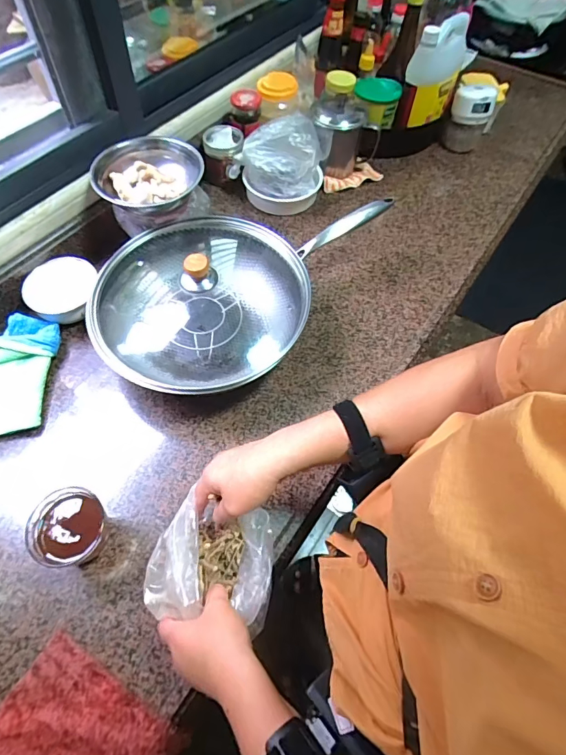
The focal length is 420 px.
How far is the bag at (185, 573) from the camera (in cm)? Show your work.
Opposite edges: (195, 486), (172, 619)
Physical size ~ 16.0 cm
Size in pixels = sqrt((195 - 172)**2 + (619 - 486)**2) = 135 px
Distance from the camera = focal length * physical size / size in pixels = 420 * 16.0 / 135 = 49.8 cm
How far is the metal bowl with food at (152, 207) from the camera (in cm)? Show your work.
Opposite edges: (96, 193), (203, 159)
Physical size ~ 19.7 cm
Size in pixels = sqrt((203 - 96)**2 + (193 - 159)**2) = 112 px
Distance from the camera = focal length * physical size / size in pixels = 420 * 19.7 / 112 = 73.9 cm
